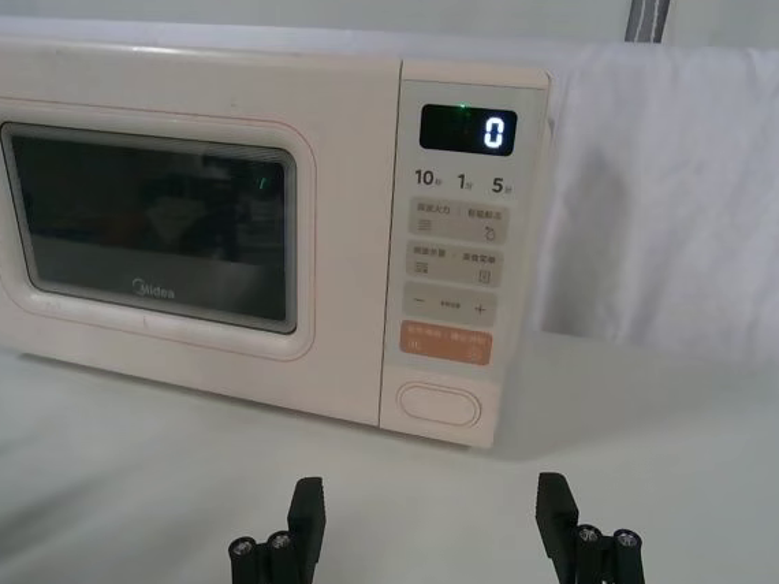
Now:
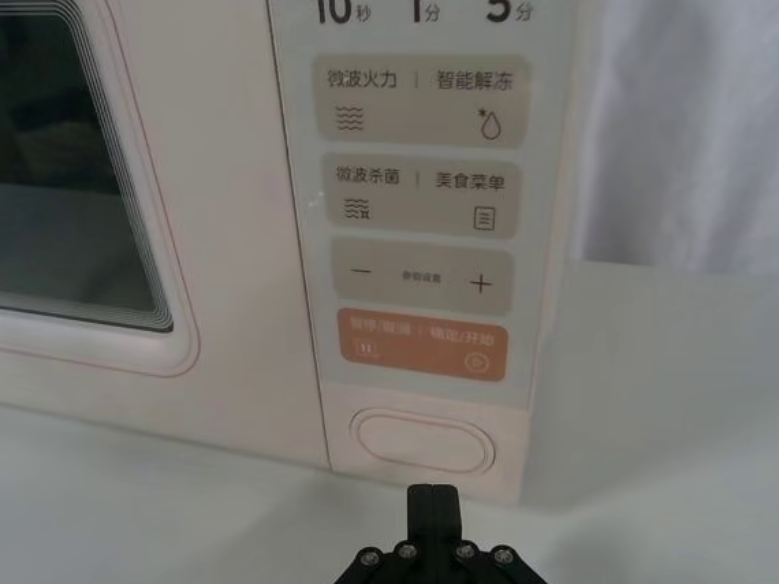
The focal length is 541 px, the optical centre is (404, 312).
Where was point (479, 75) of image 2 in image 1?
[487, 212]
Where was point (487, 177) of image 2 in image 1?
[487, 256]
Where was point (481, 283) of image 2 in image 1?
[480, 309]
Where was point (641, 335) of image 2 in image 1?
[575, 377]
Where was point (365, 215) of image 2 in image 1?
[425, 271]
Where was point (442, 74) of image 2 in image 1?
[470, 210]
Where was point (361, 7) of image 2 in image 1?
[437, 179]
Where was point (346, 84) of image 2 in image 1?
[425, 209]
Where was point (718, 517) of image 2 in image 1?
[609, 470]
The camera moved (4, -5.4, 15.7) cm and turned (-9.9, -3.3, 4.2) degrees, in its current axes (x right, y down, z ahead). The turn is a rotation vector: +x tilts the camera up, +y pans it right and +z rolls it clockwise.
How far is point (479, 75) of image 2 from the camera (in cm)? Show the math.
Match in image 1: (487, 212)
Lens distortion: small
Corrected for the turn = (487, 212) rotated by (9.9, 3.3, -4.2) degrees = (513, 102)
Parallax in x = 513 - 479 = 34 px
Pixels from centre = 513 - 404 = 109 px
Depth = (focal length · move right - pixels from centre · move ahead) / parallax = (541 · 4 - 109 · 15.7) / 34 = (2164 - 1711.3) / 34 = 452.7 / 34 = 13.3 cm
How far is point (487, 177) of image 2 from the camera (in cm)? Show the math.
Match in image 1: (487, 256)
Lens distortion: small
Corrected for the turn = (487, 256) rotated by (9.9, 3.3, -4.2) degrees = (515, 150)
Parallax in x = 515 - 487 = 28 px
Pixels from centre = 515 - 404 = 111 px
Depth = (focal length · move right - pixels from centre · move ahead) / parallax = (541 · 4 - 111 · 15.7) / 28 = (2164 - 1742.7) / 28 = 421.3 / 28 = 15.0 cm
